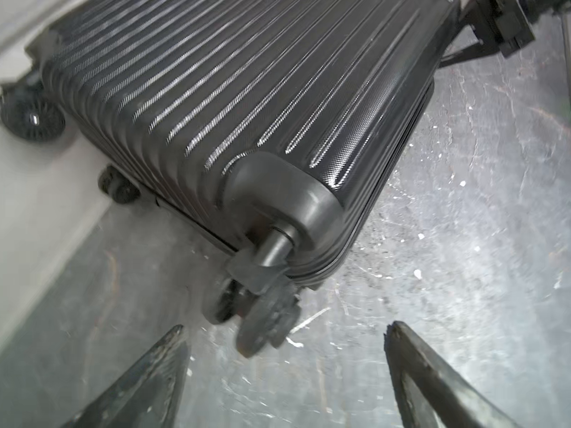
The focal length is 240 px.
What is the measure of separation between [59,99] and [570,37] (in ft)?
2.801

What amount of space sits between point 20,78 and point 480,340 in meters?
0.636

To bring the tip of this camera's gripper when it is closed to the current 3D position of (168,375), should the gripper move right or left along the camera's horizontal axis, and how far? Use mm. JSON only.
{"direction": "left", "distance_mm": 39}

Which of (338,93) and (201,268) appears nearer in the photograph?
(338,93)

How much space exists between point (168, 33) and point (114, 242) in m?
0.324

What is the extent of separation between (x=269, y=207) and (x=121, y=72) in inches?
6.81

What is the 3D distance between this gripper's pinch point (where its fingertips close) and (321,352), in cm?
23.9

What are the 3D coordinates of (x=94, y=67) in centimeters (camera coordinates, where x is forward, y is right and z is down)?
(20.1, -16.2, -11.6)

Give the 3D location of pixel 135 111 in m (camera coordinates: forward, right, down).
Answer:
(0.174, -0.109, -0.070)

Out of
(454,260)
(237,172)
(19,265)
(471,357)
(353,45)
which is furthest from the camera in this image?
(19,265)

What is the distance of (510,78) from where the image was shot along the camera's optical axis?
0.438 m

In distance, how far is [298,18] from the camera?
8.13 inches

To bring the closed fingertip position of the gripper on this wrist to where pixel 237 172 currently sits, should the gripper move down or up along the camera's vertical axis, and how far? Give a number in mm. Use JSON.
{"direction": "up", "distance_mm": 71}

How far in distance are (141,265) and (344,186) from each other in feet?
1.177

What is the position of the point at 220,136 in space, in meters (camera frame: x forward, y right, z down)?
(0.157, -0.043, -0.048)

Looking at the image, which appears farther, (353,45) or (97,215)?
(97,215)

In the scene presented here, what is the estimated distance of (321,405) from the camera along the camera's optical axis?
28.1 cm

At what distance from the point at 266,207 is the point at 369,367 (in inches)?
10.16

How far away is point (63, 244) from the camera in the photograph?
0.401m

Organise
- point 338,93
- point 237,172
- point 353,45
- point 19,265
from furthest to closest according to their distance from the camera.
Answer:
1. point 19,265
2. point 353,45
3. point 338,93
4. point 237,172

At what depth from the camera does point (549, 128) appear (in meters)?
0.385

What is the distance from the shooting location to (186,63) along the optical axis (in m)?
0.191

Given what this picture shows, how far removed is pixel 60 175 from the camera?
382 millimetres

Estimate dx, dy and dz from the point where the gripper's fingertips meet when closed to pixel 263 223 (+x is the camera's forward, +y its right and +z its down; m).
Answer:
(0.049, -0.014, -0.043)

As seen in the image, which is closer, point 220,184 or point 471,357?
point 220,184

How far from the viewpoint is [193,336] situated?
325 mm

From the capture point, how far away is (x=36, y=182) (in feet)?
1.176
